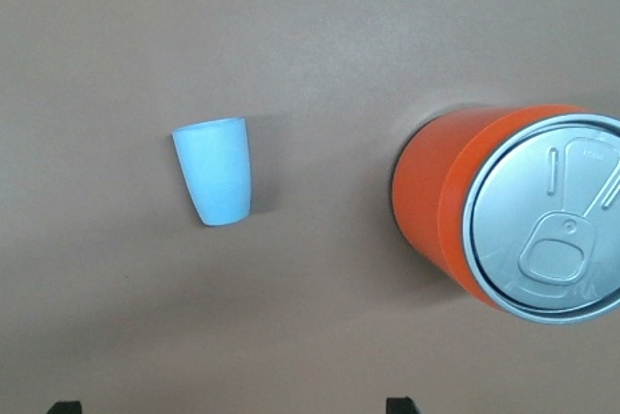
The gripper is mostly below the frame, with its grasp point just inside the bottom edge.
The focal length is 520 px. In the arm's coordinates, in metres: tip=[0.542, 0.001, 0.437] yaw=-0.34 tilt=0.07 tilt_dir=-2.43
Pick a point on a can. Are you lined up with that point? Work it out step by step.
Can: at (542, 207)
Spot straight below the gripper: (269, 204)
Error right in the picture ≈ 0.213 m
Error up in the picture ≈ 0.027 m
Picture right, in the arm's axes = (cos(yaw), sin(yaw)) = (cos(-0.34), sin(-0.34)) = (0.943, -0.333)
Picture up, in the arm's axes = (-sin(yaw), cos(yaw)) = (0.333, 0.943)
Move = error right × picture right + error up × picture up = 0.213 × (0.943, -0.333) + 0.027 × (0.333, 0.943) = (0.210, -0.045) m
Target = tip + move = (0.542, 0.001) + (0.210, -0.045) = (0.752, -0.044) m
Length of the move = √(0.210² + (-0.045)²) = 0.215 m
Lined up (within 0.02 m)? 0.215 ≥ 0.02, so no
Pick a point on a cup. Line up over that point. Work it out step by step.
Cup: at (210, 147)
Spot straight below the gripper: (269, 204)
Error right in the picture ≈ -0.056 m
Error up in the picture ≈ 0.069 m
Picture right, in the arm's axes = (cos(yaw), sin(yaw)) = (cos(-0.34), sin(-0.34)) = (0.943, -0.333)
Picture up, in the arm's axes = (-sin(yaw), cos(yaw)) = (0.333, 0.943)
Move = error right × picture right + error up × picture up = -0.056 × (0.943, -0.333) + 0.069 × (0.333, 0.943) = (-0.030, 0.084) m
Target = tip + move = (0.542, 0.001) + (-0.030, 0.084) = (0.512, 0.085) m
Length of the move = √((-0.030)² + 0.084²) = 0.089 m
Lined up already (within 0.02 m)? 0.089 ≥ 0.02, so no
